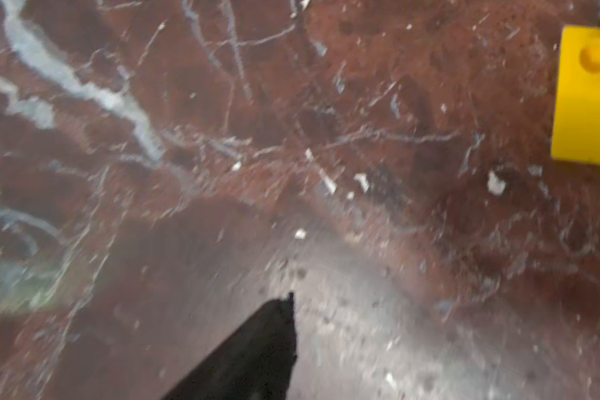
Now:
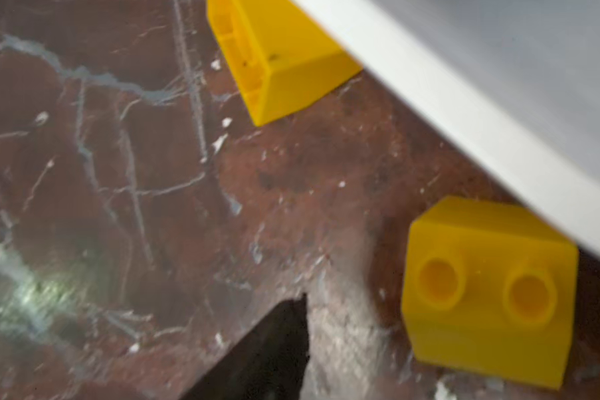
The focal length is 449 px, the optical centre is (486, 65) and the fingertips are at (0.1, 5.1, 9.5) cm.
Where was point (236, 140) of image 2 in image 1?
out of view
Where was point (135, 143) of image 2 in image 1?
[235, 5]
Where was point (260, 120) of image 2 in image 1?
out of view
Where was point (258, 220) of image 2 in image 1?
[340, 59]
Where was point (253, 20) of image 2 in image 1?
out of view
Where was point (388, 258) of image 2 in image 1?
[448, 81]
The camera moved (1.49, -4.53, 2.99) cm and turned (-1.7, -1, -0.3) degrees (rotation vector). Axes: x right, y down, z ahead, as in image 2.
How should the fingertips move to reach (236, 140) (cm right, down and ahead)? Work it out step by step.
In image 1: out of view, so can't triangulate
Depth ≈ 12.3 cm
Right of the camera ≈ -6.8 cm
Down from the camera ≈ 1.9 cm
Offset = (right, down, depth) - fingertips = (-6.8, 1.9, 12.3) - (0.1, 5.1, 9.5) = (-6.9, -3.2, 2.8) cm
Is that point where the fingertips would close? no
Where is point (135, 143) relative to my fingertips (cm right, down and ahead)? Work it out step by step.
In image 1: (235, 5)
Lens distortion: small
Without the rotation = (235, 5) rotated by (1.7, 1, 0.3) degrees = (244, -9)
Parallax in y = -9 - 143 = -152 px
Pixels from centre = -9 - 65 = -74 px
Depth = (focal length * move down - pixels from centre * move ahead) / parallax = (449 * (-4.53) - (-74) * 2.99) / (-152) = (-2033.97 - (-221.26)) / (-152) = -1812.71 / (-152) = 11.9 cm
Right of the camera ≈ -9.3 cm
Down from the camera ≈ 1.9 cm
Offset = (right, down, depth) - fingertips = (-9.3, 1.9, 11.9) - (0.1, 5.1, 9.5) = (-9.4, -3.2, 2.4) cm
Is that point where the fingertips would close? no
